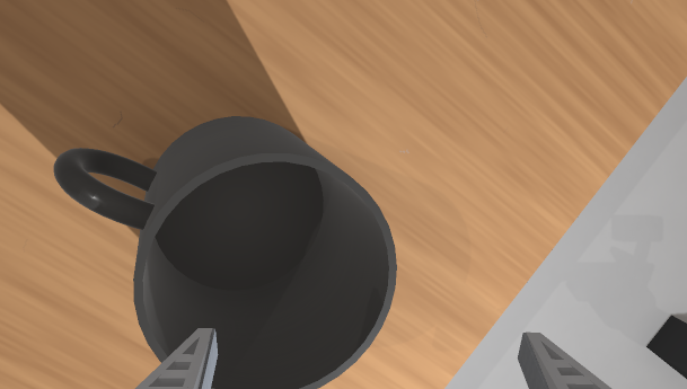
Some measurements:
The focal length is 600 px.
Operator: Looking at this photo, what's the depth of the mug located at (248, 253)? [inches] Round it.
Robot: 12 inches
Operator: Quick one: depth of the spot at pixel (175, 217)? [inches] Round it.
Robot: 11 inches
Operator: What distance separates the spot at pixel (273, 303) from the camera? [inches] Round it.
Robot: 11 inches
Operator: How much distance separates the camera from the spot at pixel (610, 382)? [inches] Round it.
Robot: 48 inches
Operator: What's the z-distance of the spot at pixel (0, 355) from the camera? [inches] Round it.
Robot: 11 inches
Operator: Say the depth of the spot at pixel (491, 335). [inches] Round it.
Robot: 44 inches
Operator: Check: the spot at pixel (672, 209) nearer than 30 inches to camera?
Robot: No
